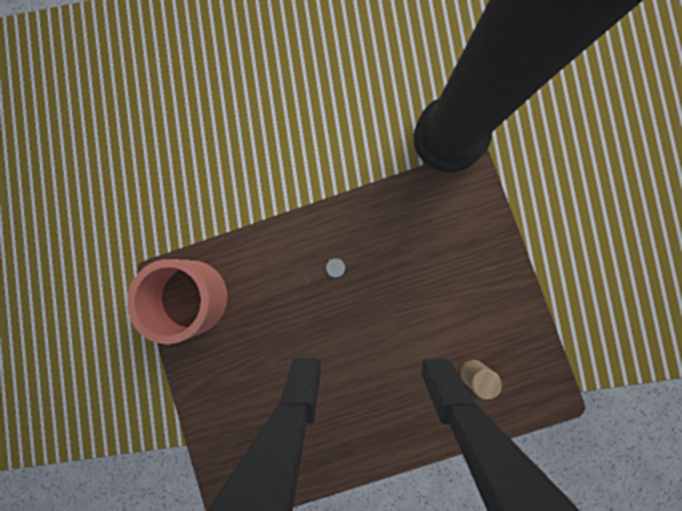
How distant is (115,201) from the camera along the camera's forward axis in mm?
392

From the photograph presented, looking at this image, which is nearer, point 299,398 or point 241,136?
point 299,398

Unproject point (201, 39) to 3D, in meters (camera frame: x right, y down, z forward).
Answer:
(-0.186, -0.289, 0.398)

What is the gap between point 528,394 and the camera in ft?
1.163

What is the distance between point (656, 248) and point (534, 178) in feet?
0.535

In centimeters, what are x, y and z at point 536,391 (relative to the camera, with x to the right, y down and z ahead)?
(23.1, 16.2, 35.4)

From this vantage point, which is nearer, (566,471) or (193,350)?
(193,350)

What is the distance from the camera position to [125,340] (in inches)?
15.04

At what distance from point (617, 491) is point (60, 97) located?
1.971 meters

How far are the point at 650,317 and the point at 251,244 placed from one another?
490mm

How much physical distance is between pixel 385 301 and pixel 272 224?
0.564ft

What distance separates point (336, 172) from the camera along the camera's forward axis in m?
0.381

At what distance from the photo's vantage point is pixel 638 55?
37.1 cm

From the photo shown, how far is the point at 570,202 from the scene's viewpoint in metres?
0.366

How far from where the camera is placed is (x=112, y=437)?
376mm

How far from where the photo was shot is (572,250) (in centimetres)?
36.3

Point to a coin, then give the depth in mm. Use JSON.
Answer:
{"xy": [335, 268], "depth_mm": 371}

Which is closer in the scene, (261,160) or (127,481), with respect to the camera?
(261,160)

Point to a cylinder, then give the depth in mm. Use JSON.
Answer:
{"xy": [481, 379], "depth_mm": 321}
